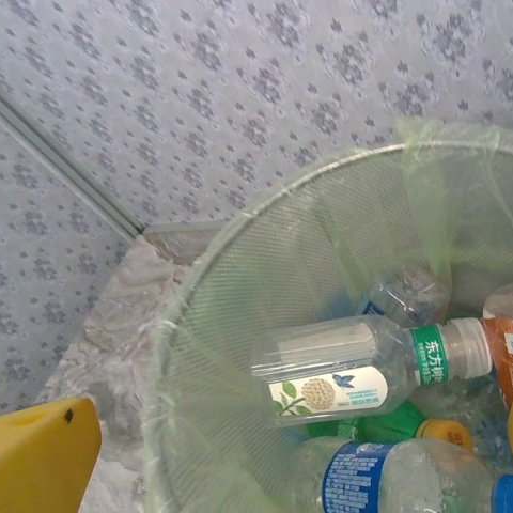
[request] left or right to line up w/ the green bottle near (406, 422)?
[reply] I'd say right.
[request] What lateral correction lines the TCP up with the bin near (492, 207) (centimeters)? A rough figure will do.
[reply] Roughly 12 cm to the right for the bin near (492, 207).
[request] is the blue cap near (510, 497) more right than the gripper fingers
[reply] Yes
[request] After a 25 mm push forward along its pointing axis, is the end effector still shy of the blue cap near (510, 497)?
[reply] Yes
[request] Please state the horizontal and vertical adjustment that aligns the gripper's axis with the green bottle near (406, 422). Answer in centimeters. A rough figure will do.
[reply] To line the gripper up with the green bottle near (406, 422) in its own frame, it should move 7 cm to the right and 15 cm down.
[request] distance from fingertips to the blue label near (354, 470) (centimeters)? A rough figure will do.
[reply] 16 cm away.
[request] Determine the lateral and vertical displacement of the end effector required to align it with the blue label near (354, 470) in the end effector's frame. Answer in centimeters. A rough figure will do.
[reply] The alignment correction needed for the blue label near (354, 470) in the gripper frame is 3 cm to the right and 13 cm down.
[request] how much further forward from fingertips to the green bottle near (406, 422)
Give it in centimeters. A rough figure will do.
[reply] 14 cm more.
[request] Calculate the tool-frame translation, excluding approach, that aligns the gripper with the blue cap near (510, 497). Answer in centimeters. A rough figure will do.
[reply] In the end effector's frame, pointing the fingers straight at the blue cap near (510, 497) calls for a shift of 9 cm to the right and 10 cm down.
